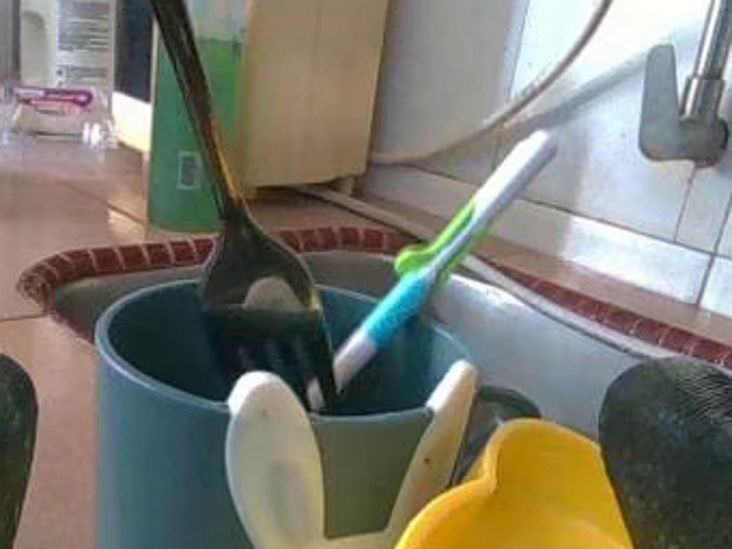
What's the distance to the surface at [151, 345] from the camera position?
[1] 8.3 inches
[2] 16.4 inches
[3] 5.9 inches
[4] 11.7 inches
[1] 8.3 inches
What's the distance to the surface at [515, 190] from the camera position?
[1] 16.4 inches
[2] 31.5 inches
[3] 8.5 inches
[3] 8.5 inches
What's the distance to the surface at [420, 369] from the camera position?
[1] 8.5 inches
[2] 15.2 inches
[1] 8.5 inches
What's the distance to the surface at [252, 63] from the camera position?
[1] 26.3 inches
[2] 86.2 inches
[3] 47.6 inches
[1] 26.3 inches
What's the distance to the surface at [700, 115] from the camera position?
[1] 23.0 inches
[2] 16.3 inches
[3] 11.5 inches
[1] 23.0 inches
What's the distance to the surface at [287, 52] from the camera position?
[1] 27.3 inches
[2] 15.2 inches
[1] 27.3 inches
